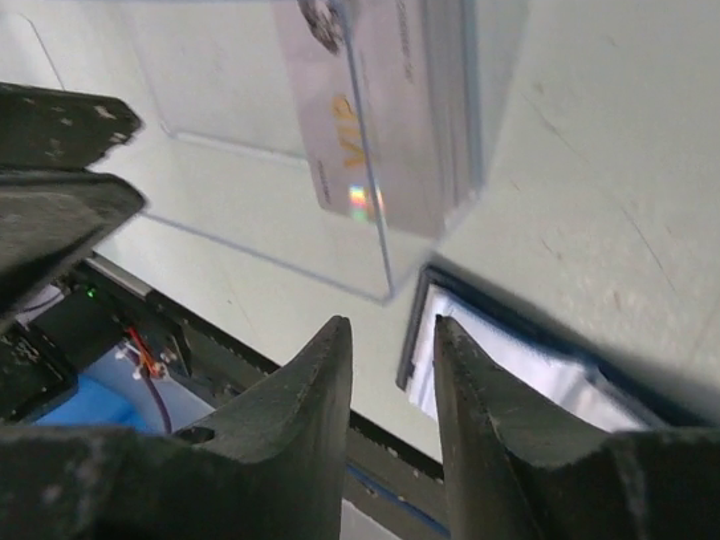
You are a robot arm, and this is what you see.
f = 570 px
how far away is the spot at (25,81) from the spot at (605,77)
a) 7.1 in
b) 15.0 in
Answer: b
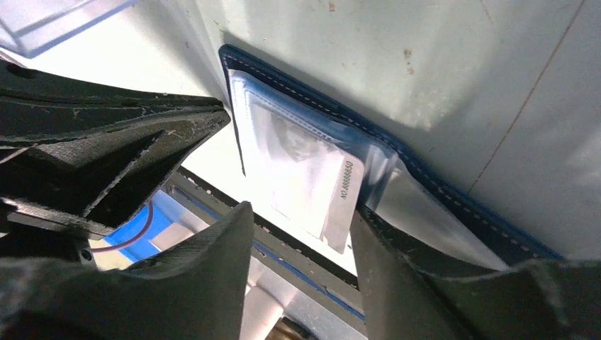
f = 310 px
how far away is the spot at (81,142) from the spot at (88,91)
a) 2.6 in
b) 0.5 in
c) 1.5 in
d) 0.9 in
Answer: d
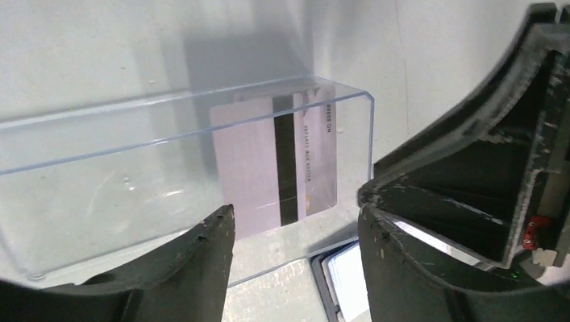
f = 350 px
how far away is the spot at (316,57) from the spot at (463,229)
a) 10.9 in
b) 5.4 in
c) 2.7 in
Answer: b
